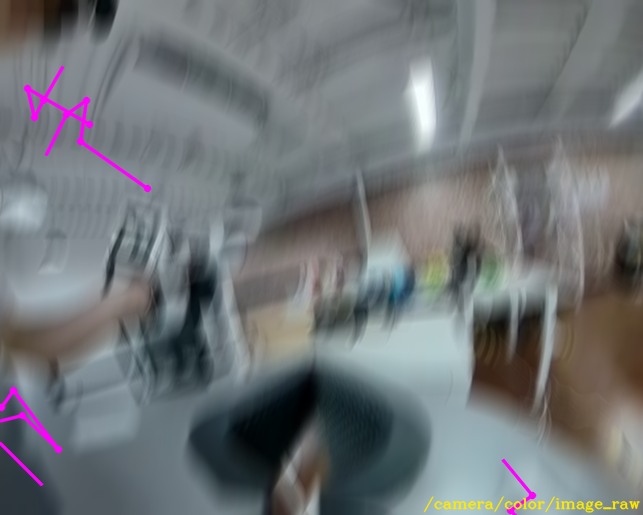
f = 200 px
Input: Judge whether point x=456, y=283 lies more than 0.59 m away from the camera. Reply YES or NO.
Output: YES
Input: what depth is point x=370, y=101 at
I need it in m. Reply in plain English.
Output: Relative to the camera, point x=370, y=101 sits at a depth of 2.20 m.
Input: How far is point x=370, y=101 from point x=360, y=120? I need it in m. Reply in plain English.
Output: Between point x=370, y=101 and point x=360, y=120, the distance is 0.41 m.
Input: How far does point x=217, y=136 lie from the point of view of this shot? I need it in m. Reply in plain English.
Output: Along the camera's viewing axis, point x=217, y=136 is 1.98 m out.
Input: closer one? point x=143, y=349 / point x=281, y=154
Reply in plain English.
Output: Of the two, point x=143, y=349 and point x=281, y=154, the one nearest the camera is point x=281, y=154.
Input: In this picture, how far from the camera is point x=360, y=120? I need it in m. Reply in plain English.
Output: Relative to the camera, point x=360, y=120 sits at a depth of 2.60 m.
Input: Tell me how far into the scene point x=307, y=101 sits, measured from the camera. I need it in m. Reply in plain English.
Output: The scene depth at point x=307, y=101 is 2.02 m.
